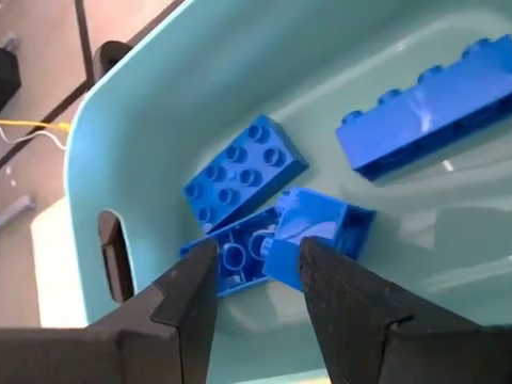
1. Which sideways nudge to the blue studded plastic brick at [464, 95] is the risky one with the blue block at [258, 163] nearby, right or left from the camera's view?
left
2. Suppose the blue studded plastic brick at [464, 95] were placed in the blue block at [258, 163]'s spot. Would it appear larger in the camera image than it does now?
no
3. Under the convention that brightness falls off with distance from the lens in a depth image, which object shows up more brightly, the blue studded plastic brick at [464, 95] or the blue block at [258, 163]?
the blue studded plastic brick
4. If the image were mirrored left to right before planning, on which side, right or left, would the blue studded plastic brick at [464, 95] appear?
left
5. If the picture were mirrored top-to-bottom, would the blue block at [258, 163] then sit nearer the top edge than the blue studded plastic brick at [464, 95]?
yes
